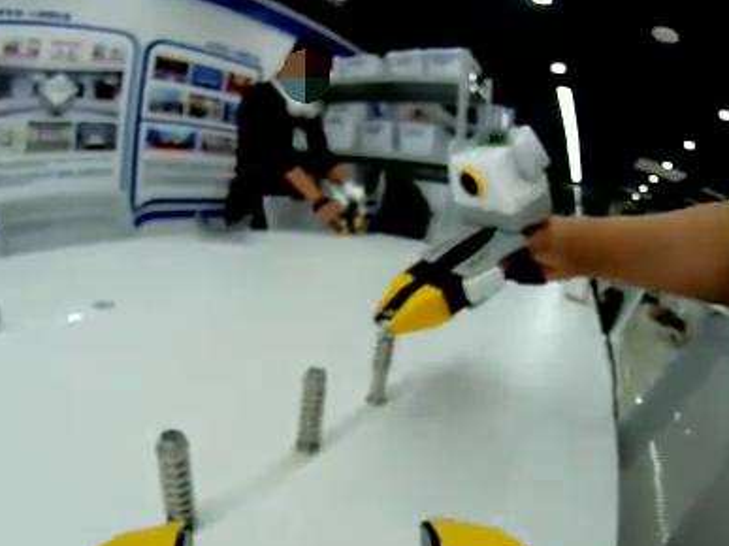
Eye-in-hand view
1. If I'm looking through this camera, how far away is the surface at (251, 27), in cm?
246 centimetres
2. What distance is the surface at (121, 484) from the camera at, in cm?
17 centimetres
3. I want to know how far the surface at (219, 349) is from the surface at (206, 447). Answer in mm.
165 millimetres
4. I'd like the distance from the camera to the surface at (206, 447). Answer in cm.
22 centimetres
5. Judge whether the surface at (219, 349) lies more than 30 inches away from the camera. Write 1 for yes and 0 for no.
0
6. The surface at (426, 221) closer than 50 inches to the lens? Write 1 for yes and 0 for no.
0
